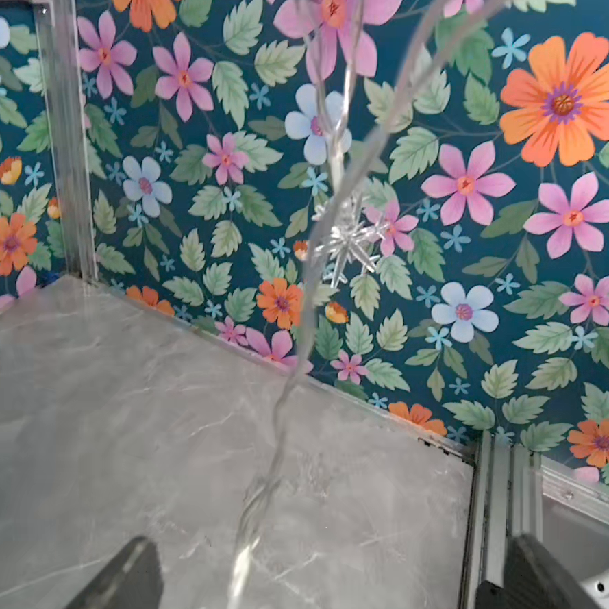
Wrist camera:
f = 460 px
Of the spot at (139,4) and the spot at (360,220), the spot at (360,220) is lower.
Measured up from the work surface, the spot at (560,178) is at 0.384m.
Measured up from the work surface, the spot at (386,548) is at 0.000m.
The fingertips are 0.420m off the work surface.
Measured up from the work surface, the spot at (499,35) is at 0.488m.
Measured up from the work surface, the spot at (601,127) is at 0.442m.
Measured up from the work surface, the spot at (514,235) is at 0.307m.
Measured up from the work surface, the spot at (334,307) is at 0.111m.
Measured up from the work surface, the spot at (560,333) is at 0.212m.
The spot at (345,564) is 0.000m above the work surface.
